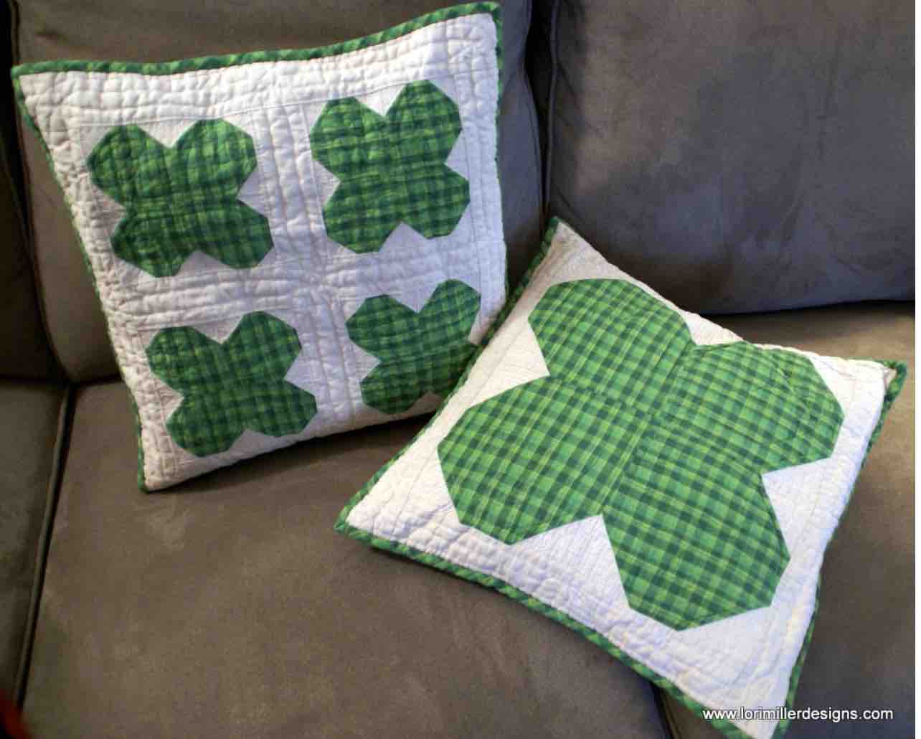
Guess how far the point at column 457, row 232 is from the lens.
Looks like 111.2 cm.

Say the depth of the point at column 468, row 547.
It's roughly 104.2 cm from the lens.

The quilted pillow at column 285, row 227 — depth?
Approximately 106.7 cm.

